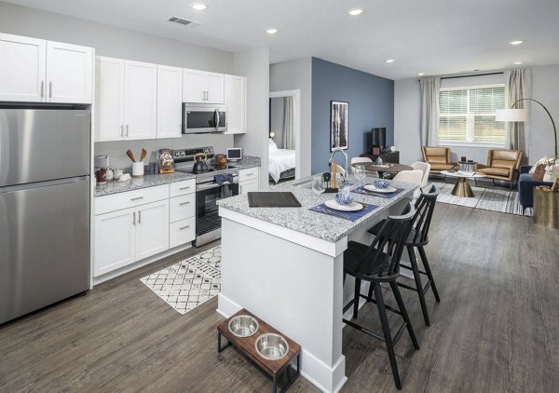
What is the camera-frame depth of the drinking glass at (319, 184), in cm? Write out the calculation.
Opposite edges: (319, 175), (318, 194)
Real span across the view ~ 16.1 cm
Span in the image = sqrt((319 - 318)**2 + (194 - 175)**2) = 19 px
Focal length ~ 330 px
Distance = focal length * real span / span in the image = 330 * 16.1 / 19 = 279.6 cm
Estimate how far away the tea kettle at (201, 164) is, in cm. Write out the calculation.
Opposite edges: (200, 153), (200, 173)
Real span across the view ~ 24.6 cm
Span in the image = 173 - 153 = 20 px
Distance = focal length * real span / span in the image = 330 * 24.6 / 20 = 405.9 cm
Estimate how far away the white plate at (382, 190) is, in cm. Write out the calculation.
Opposite edges: (363, 187), (396, 190)
Real span across the view ~ 28.7 cm
Span in the image = sqrt((396 - 363)**2 + (190 - 187)**2) = 33 px
Distance = focal length * real span / span in the image = 330 * 28.7 / 33 = 287.0 cm
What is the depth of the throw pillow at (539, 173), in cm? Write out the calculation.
Opposite edges: (541, 163), (537, 181)
Real span across the view ~ 30.7 cm
Span in the image = sqrt((541 - 537)**2 + (181 - 163)**2) = 18 px
Distance = focal length * real span / span in the image = 330 * 30.7 / 18 = 562.8 cm
